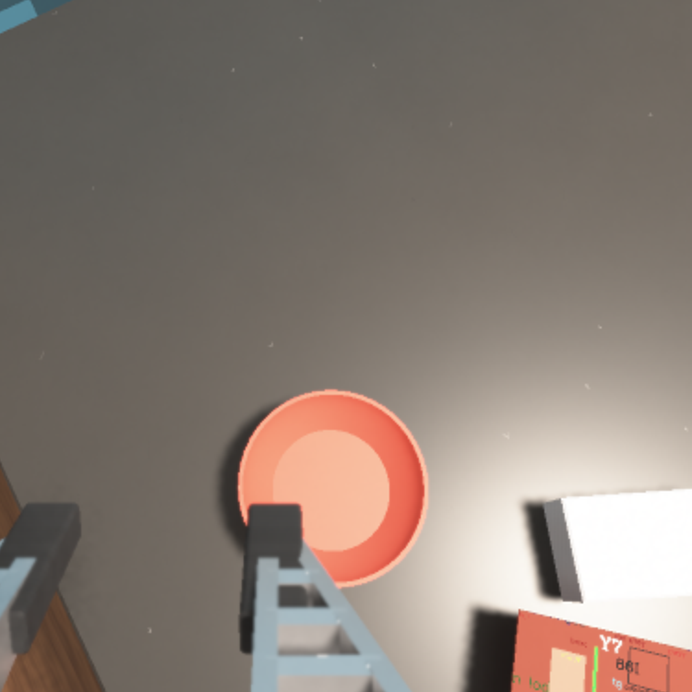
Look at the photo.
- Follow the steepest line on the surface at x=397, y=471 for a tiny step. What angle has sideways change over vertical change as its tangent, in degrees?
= 39
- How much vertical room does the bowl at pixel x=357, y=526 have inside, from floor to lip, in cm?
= 2.0
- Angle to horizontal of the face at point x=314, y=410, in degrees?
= 56
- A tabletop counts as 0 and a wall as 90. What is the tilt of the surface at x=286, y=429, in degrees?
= 54
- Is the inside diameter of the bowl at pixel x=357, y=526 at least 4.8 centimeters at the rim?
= Yes
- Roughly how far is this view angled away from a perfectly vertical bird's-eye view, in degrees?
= 18
